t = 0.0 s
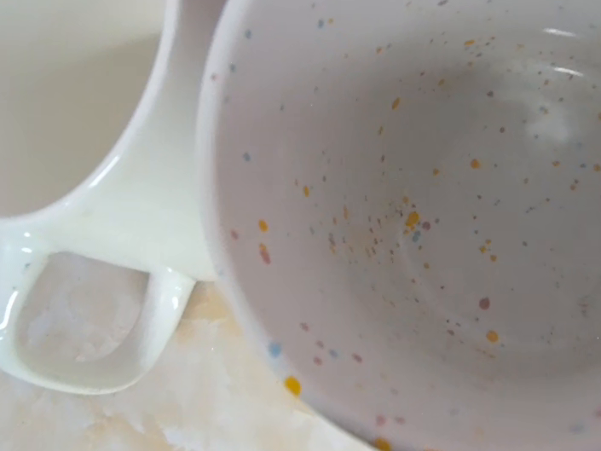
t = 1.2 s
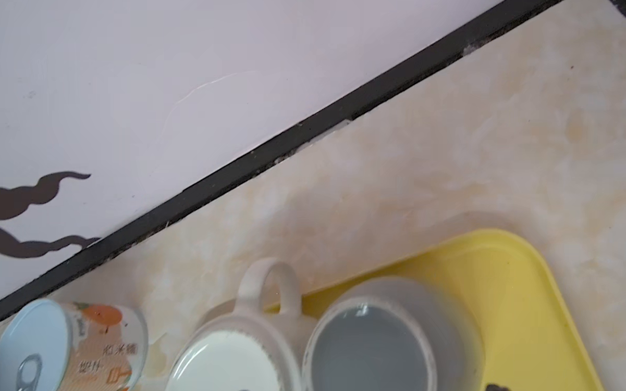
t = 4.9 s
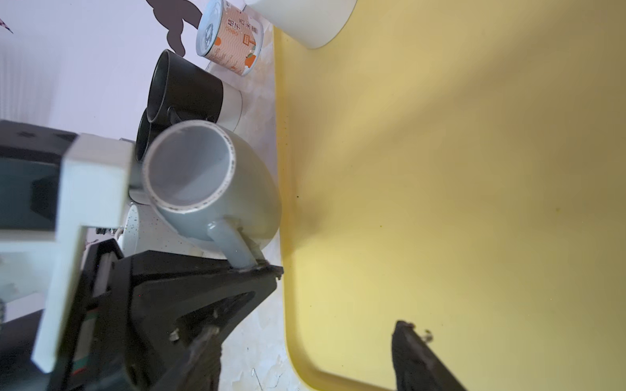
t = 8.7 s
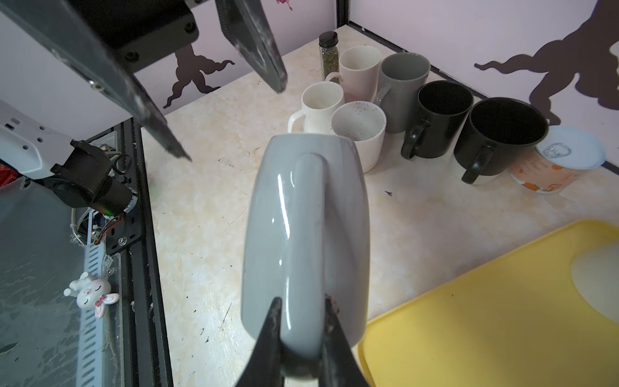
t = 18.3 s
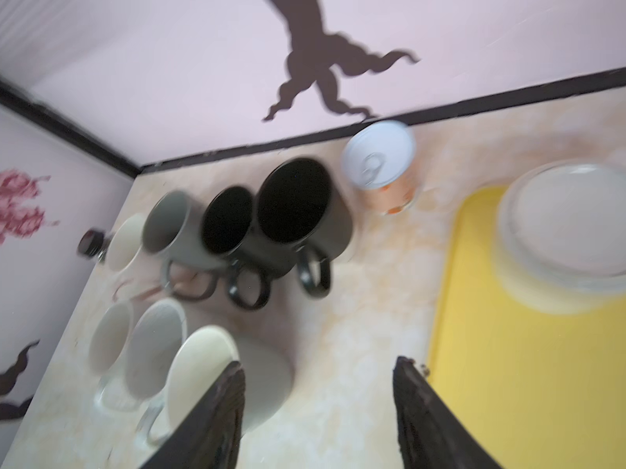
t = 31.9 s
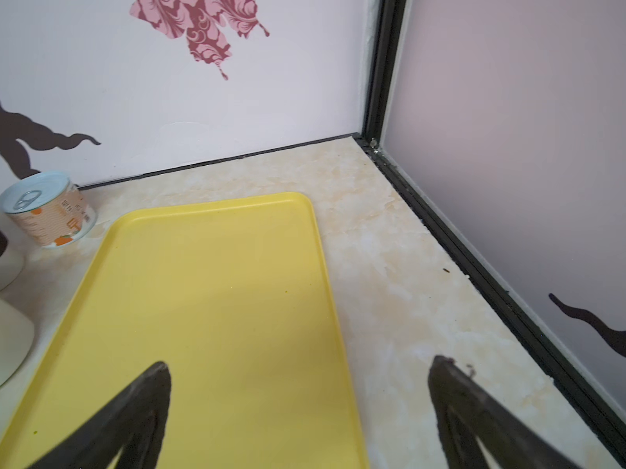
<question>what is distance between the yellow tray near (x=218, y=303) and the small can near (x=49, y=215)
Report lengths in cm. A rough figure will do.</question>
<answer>24 centimetres.</answer>
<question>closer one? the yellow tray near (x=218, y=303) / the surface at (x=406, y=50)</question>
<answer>The yellow tray near (x=218, y=303).</answer>
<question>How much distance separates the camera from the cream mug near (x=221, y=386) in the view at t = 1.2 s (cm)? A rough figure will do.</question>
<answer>17 centimetres.</answer>
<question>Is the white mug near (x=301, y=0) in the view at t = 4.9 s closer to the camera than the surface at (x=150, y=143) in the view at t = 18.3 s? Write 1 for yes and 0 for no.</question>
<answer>1</answer>
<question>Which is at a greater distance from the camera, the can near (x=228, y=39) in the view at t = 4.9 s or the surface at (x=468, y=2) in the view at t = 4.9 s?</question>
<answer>The can near (x=228, y=39) in the view at t = 4.9 s.</answer>
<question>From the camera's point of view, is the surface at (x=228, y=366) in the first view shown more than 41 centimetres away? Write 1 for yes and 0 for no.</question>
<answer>0</answer>
